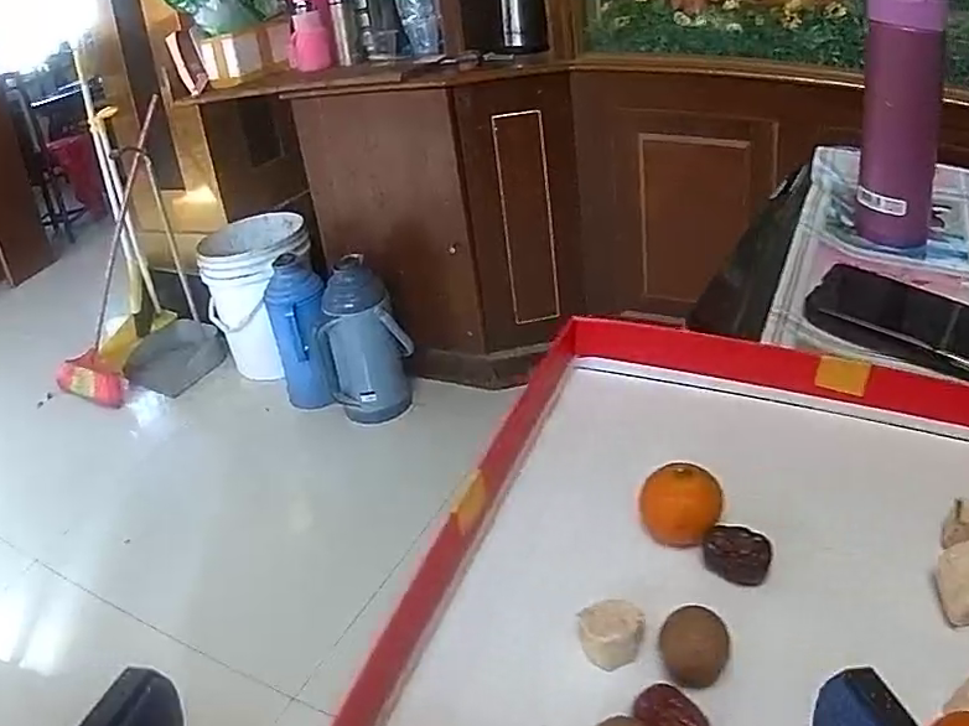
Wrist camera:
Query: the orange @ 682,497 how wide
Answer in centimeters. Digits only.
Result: 3.1
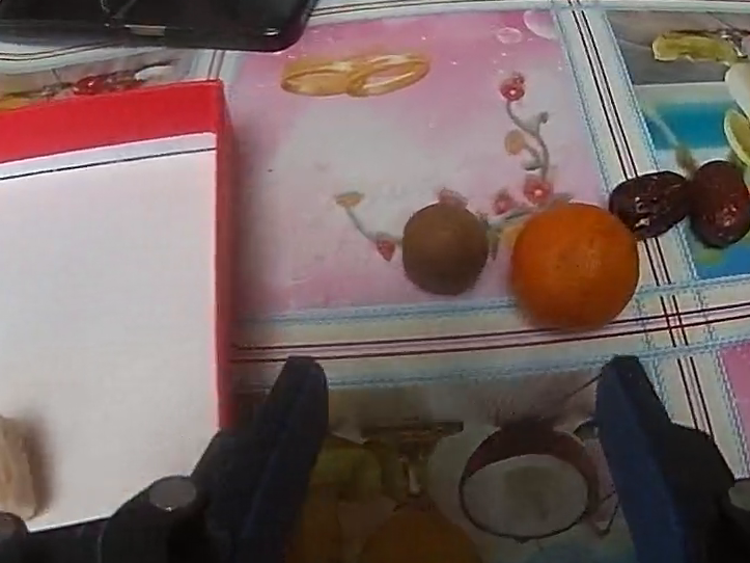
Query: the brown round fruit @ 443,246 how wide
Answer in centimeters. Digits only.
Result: 2.2
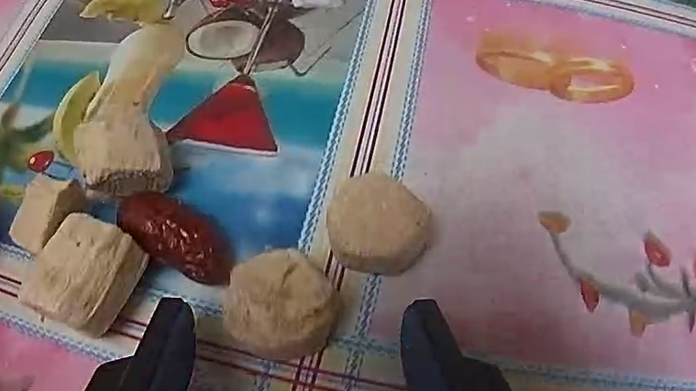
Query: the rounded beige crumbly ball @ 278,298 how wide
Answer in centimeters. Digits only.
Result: 2.4
